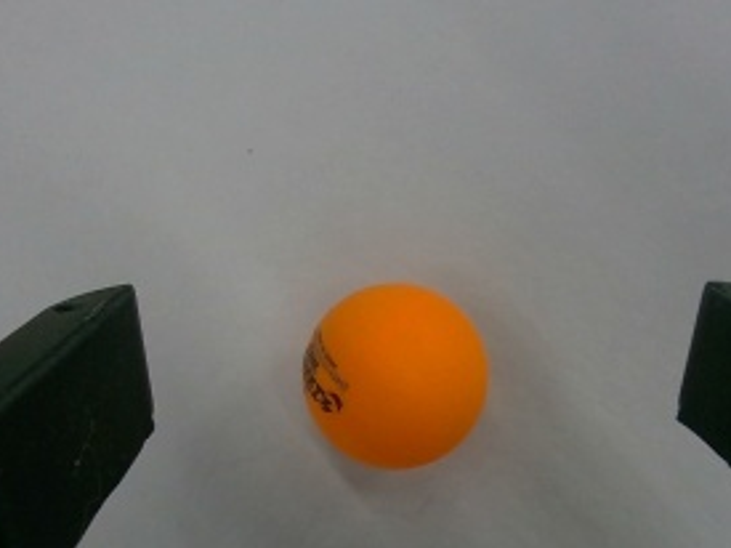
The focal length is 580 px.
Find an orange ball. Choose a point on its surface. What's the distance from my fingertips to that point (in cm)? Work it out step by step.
Where the fingertips would meet: pixel (419, 352), depth ≈ 11.2 cm
Orange ball: pixel (397, 360), depth ≈ 11.1 cm
Forward = object depth - fingertip depth = 11.1 - 11.2 = -0.1 cm
Right of the fingertips ≈ -0.4 cm
Down from the fingertips ≈ 0.1 cm
Distance = √(forward² + right² + down²) = √((-0.1)² + (-0.4)² + 0.1²) = 0.4 cm
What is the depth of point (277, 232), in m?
0.152
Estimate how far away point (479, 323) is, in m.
0.149
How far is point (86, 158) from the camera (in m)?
0.156
